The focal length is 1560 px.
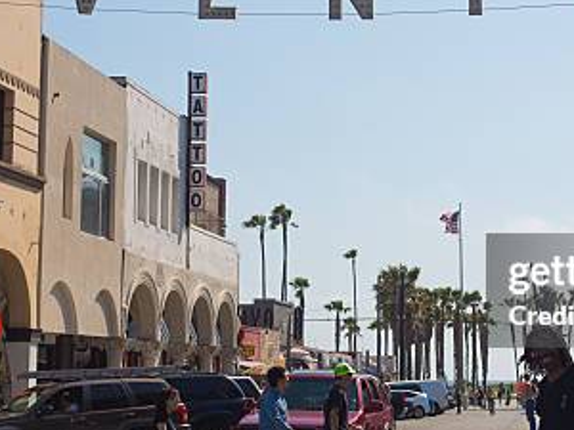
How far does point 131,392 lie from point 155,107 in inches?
752

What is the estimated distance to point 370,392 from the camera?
23.0 meters

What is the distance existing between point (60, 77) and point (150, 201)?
892cm

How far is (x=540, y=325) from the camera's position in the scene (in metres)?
10.5

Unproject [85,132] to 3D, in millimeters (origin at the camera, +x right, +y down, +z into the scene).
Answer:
(-5226, -2140, 40837)

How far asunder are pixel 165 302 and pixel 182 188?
3644 mm

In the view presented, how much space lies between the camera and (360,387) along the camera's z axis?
2236 centimetres

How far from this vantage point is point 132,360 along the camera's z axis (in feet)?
153

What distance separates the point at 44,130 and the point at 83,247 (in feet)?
12.1

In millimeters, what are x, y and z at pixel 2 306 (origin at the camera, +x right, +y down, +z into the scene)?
(-6581, 2123, 36807)

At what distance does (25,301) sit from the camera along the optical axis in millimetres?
35091

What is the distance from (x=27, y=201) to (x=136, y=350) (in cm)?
1177

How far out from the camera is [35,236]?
3585 centimetres

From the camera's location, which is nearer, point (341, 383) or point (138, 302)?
point (341, 383)

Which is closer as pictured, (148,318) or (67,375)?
(67,375)

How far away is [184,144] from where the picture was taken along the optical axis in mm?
49516

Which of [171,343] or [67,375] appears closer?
[67,375]

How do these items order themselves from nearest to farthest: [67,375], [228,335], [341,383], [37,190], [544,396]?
[544,396] → [341,383] → [67,375] → [37,190] → [228,335]

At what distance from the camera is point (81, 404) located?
92.4 feet

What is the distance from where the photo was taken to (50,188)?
37403 mm

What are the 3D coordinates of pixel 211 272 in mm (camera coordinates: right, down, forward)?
(-2559, 1945, 53412)

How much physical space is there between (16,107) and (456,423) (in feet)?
95.0

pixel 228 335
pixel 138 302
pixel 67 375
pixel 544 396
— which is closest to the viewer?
pixel 544 396
